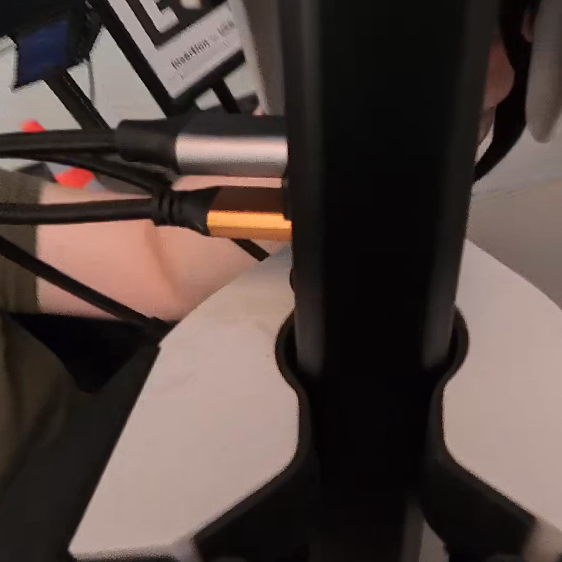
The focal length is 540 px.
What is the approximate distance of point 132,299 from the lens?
426mm

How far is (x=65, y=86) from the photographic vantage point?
1944 mm

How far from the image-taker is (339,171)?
0.221 feet

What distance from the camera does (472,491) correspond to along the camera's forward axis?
0.215ft

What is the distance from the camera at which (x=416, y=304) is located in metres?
0.075

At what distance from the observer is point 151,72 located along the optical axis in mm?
857

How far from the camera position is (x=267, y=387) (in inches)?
3.41

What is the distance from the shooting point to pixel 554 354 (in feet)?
0.276
